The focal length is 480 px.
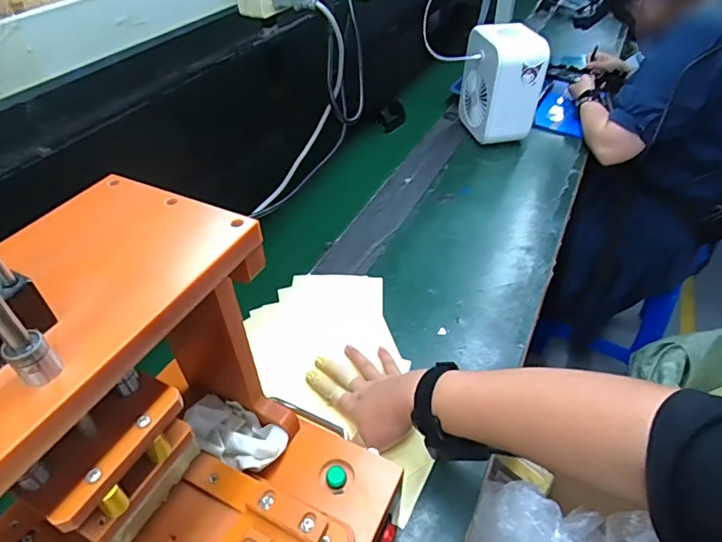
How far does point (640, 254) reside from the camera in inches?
45.14

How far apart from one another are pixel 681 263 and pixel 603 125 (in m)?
0.463

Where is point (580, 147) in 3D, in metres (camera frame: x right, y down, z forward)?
(0.493, -0.277, 1.073)

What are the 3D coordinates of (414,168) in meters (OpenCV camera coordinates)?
(0.111, -0.212, 0.986)

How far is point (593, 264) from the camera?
1154 millimetres

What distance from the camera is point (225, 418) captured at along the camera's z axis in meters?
0.423

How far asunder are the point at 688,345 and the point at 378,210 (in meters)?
0.721

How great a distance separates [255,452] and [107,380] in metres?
0.209

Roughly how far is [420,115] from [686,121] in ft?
1.864

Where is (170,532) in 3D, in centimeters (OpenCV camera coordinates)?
(-13.9, 19.0, 34.7)

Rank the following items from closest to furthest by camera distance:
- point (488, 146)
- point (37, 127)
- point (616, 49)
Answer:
point (488, 146)
point (37, 127)
point (616, 49)

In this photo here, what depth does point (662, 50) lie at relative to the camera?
93.7cm

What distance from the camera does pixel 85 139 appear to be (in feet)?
4.055

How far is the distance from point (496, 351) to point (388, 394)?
22.0cm

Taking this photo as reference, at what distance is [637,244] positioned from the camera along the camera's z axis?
3.710 feet

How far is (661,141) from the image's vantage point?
945 mm

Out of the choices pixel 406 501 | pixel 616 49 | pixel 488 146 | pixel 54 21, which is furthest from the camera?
pixel 616 49

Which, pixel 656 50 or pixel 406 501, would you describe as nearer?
pixel 406 501

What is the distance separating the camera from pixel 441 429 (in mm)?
464

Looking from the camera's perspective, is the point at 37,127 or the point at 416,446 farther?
the point at 37,127

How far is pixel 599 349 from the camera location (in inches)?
56.93

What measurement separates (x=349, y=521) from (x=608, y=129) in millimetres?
944
